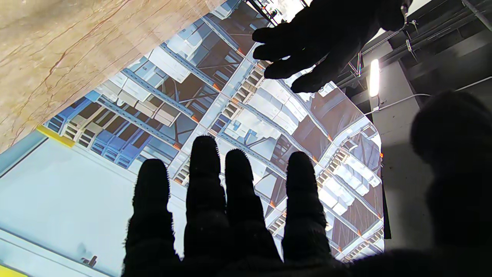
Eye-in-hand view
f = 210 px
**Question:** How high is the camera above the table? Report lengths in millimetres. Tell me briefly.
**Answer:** The camera is 177 mm above the table.

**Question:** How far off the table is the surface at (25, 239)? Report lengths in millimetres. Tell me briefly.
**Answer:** The surface at (25, 239) is 127 mm above the table.

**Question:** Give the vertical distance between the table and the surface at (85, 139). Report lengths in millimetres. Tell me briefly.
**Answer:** The surface at (85, 139) is 69 mm above the table.

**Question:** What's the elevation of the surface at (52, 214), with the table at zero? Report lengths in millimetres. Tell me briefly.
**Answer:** Relative to the table, the height of the surface at (52, 214) is 129 mm.

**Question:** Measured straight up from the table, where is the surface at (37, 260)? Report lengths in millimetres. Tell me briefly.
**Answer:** Relative to the table, the height of the surface at (37, 260) is 163 mm.

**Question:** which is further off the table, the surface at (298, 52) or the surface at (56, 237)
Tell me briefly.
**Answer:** Of the surface at (298, 52) and the surface at (56, 237), the surface at (298, 52) is higher.

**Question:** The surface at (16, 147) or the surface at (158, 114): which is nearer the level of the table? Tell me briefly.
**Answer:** Of the surface at (16, 147) and the surface at (158, 114), the surface at (16, 147) is lower.

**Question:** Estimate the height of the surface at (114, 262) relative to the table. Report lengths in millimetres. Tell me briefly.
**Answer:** Relative to the table, the height of the surface at (114, 262) is 264 mm.

